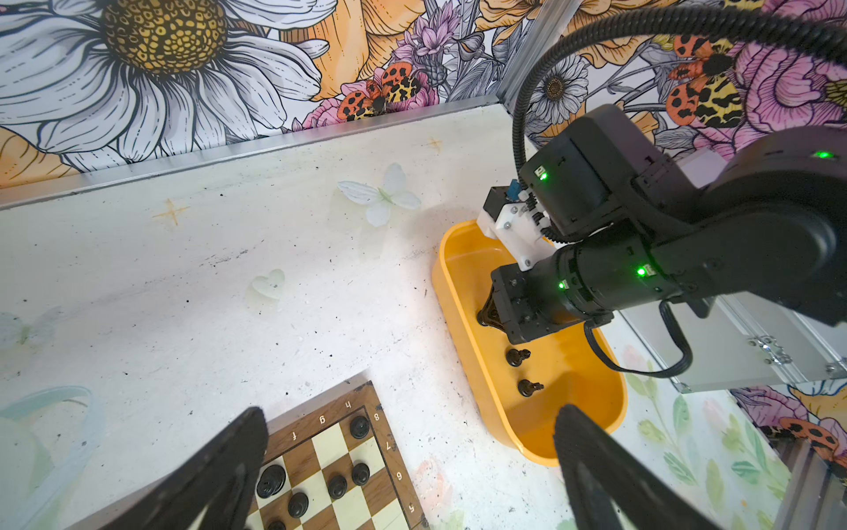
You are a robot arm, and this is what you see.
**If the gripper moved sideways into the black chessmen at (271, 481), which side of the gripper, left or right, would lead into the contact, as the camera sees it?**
left

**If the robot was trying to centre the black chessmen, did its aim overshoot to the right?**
yes

